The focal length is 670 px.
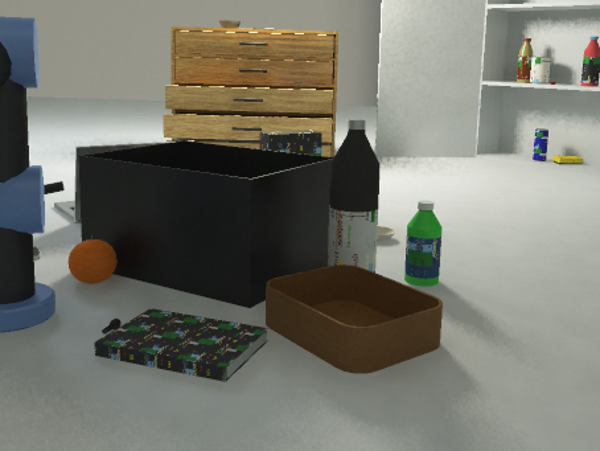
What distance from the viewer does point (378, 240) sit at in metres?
1.562

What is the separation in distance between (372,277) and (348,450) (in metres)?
0.422

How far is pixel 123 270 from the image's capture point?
128.5 centimetres

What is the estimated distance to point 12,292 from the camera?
1048mm

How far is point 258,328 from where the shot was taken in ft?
3.319

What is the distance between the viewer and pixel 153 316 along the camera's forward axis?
104.9 centimetres

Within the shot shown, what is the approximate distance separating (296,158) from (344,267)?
0.314 m

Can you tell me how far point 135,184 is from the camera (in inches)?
48.24

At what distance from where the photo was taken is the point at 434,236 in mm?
1247

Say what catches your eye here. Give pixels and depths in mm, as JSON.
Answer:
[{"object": "bin", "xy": [356, 307], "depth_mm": 1149}, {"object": "bottle", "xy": [354, 201], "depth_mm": 1162}]

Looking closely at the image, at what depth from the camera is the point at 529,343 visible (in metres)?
1.027

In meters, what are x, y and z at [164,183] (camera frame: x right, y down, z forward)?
(-0.238, -0.075, 1.188)

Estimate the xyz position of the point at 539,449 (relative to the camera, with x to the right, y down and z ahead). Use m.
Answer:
(0.265, 0.246, 0.755)

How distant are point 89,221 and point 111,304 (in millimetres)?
231
